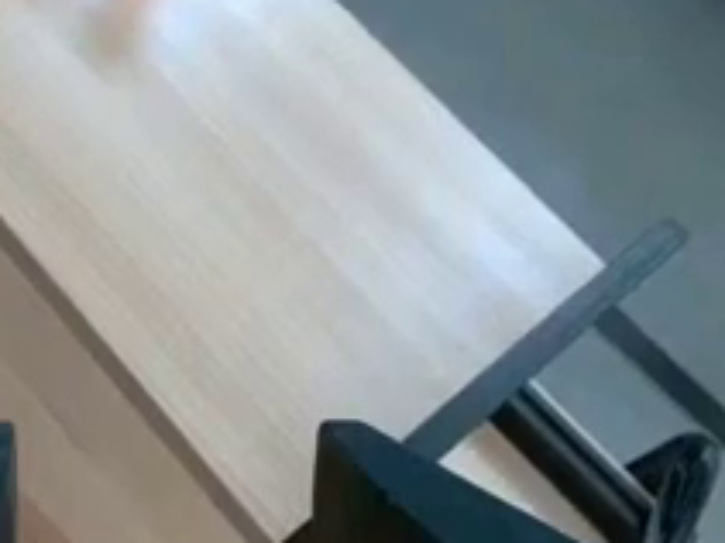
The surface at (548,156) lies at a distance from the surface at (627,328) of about 353 mm.
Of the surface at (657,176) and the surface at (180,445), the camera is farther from the surface at (657,176).
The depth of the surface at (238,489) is 328 mm.
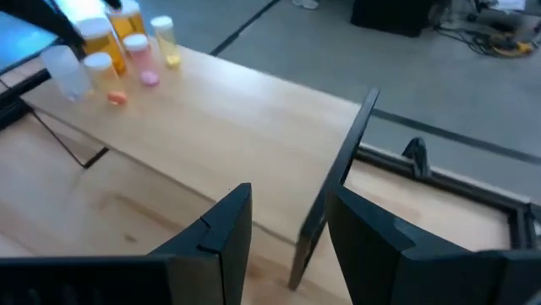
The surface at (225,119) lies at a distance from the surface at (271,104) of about 60 mm.
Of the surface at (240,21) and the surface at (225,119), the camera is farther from the surface at (240,21).
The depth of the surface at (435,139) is 1600 mm.
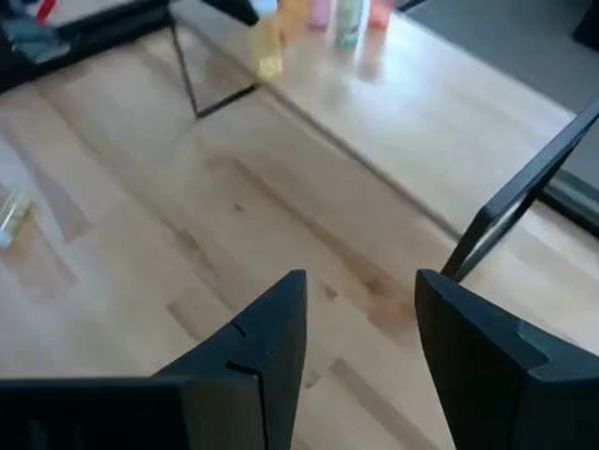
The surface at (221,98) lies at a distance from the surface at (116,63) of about 178 mm.
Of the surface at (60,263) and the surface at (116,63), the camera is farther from the surface at (116,63).
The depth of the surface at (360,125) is 344 mm.
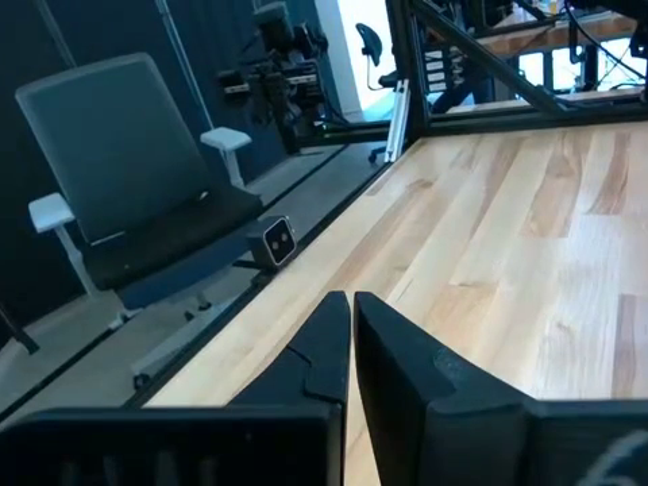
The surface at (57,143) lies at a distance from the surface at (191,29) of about 1471 mm.
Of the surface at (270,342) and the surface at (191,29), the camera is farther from the surface at (191,29).
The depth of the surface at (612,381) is 268 mm.
